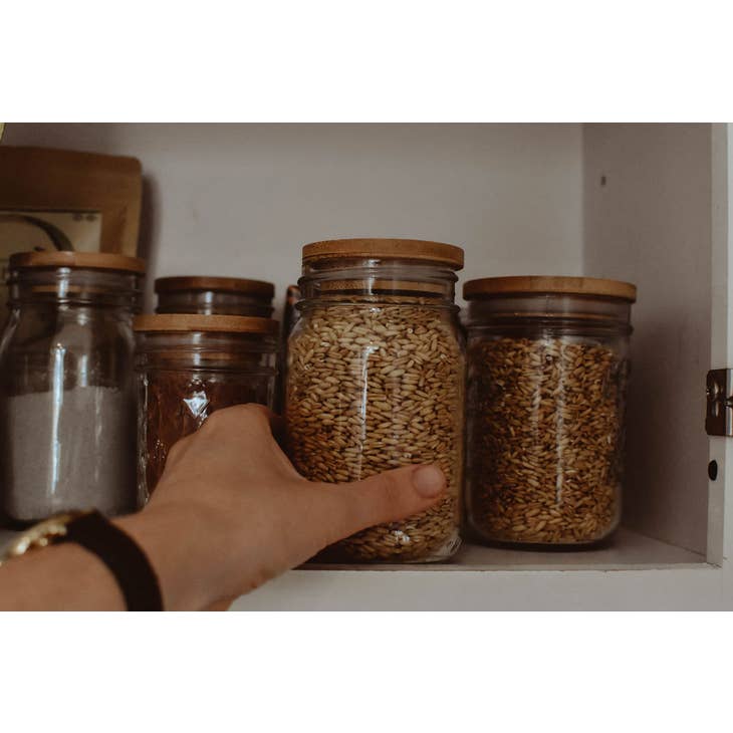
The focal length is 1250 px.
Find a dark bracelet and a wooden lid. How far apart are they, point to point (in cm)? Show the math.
Dark bracelet: at (118, 559), depth: about 53.6 cm
Wooden lid: at (549, 287), depth: about 71.0 cm
Gap in the image plane: about 24.6 cm
Depth gap = 71.0 - 53.6 = 17.4 cm
Distance = sqrt(gap in the image plane^2 + depth gap^2) = sqrt(24.6^2 + 17.4^2) = 30.1 cm
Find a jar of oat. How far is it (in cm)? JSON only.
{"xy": [379, 381], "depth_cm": 63.8}
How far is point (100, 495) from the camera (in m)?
0.72
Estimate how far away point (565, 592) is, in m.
0.65
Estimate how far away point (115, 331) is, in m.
0.75
